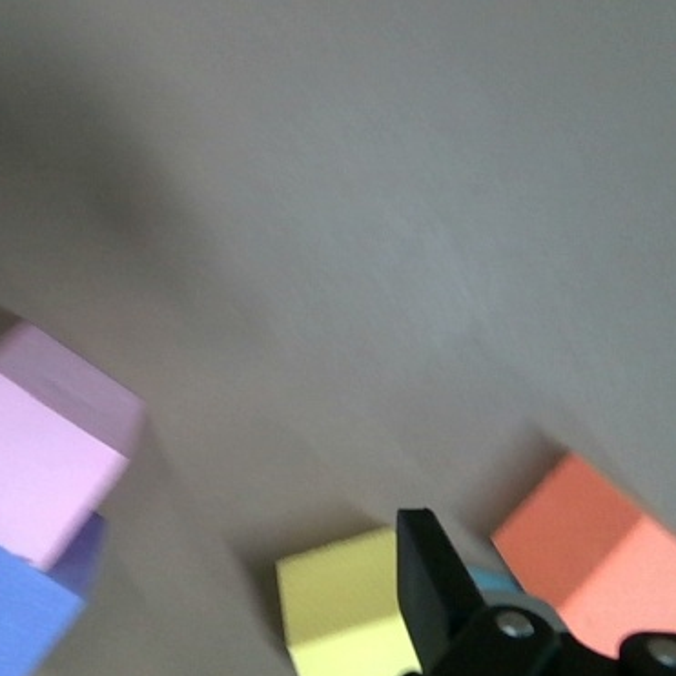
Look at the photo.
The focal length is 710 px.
Suppose a check flags an error unless the blue block at pixel (33,605) sits left of the gripper from the camera's view. Would the check pass?

Yes.

If the photo is flipped horizontally, on which side of the orange block at pixel (580,543) would the blue block at pixel (33,605) appear: right or left?

Right.

If a person looks straight into the lens, is the orange block at pixel (580,543) on their right side relative to the end pink block at pixel (37,432)?

No.

If the photo is rotated 90 degrees clockwise, which ends up farther left: the orange block at pixel (580,543) or the end pink block at pixel (37,432)?

The orange block.

